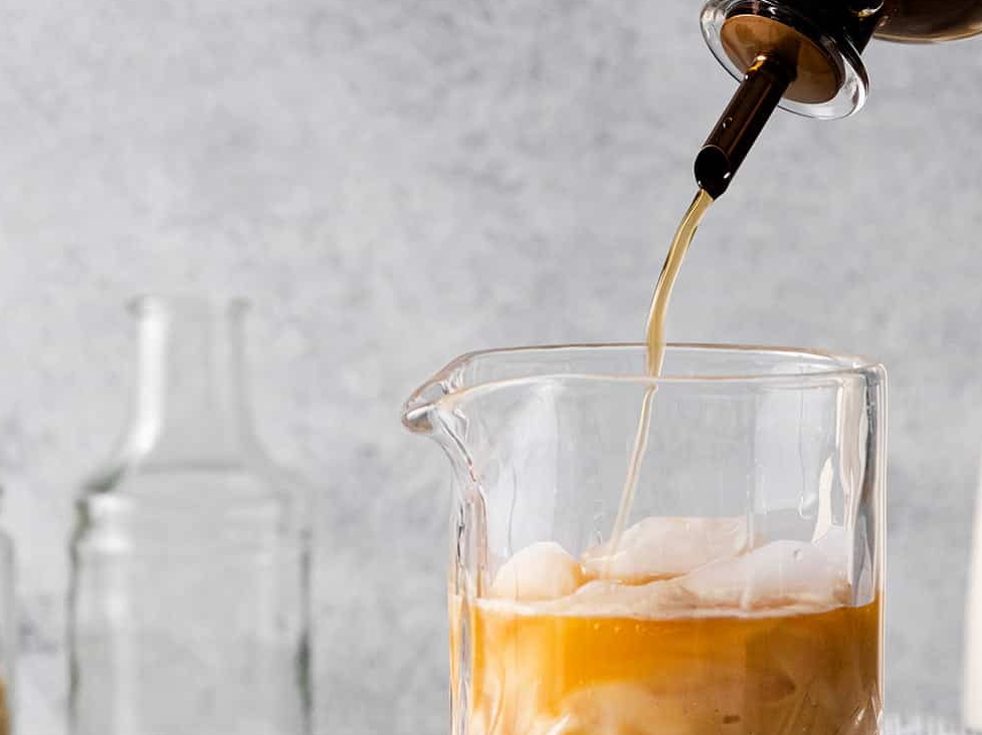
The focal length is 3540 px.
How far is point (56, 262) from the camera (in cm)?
117.2
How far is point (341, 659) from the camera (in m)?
1.189
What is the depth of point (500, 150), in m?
1.168
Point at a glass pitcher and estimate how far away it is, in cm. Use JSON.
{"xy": [665, 668], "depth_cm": 73.7}
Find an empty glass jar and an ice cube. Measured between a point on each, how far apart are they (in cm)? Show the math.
Empty glass jar: pixel (189, 576), depth ~ 109.1 cm
Ice cube: pixel (667, 547), depth ~ 74.5 cm
Difference in the image plane ~ 15.1 cm
Depth difference = 109.1 - 74.5 = 34.6 cm
Straight-line distance = sqrt(difference in the image plane**2 + depth difference**2) = sqrt(15.1**2 + 34.6**2) = 37.8 cm
